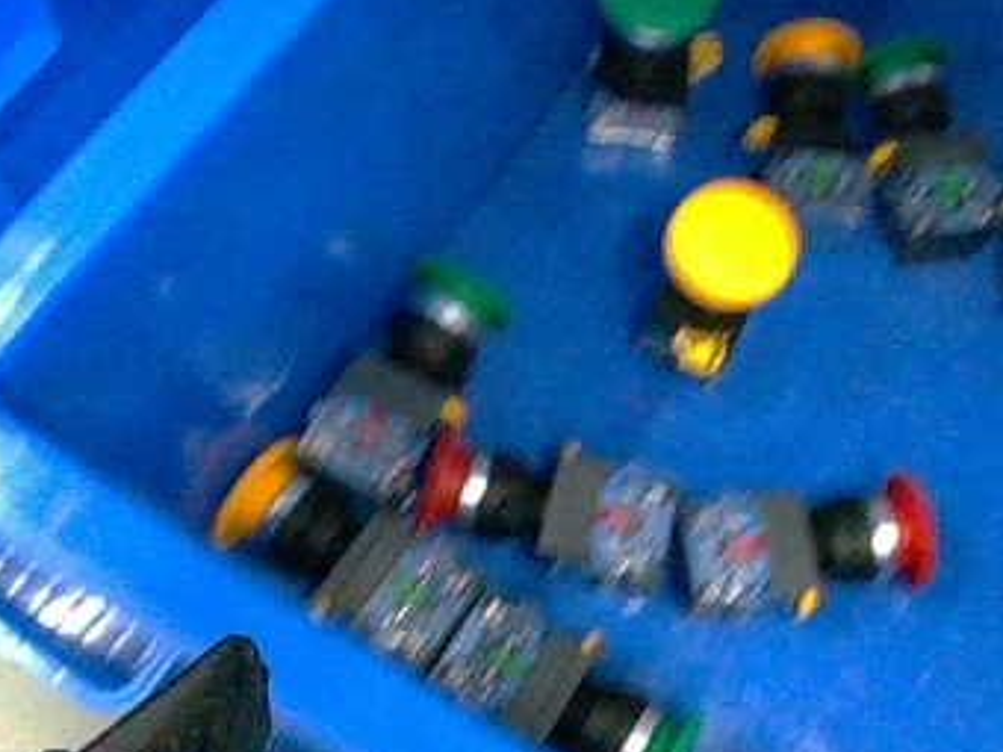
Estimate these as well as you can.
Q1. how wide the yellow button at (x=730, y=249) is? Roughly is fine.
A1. 4cm.

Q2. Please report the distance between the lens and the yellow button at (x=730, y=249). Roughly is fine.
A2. 34cm.

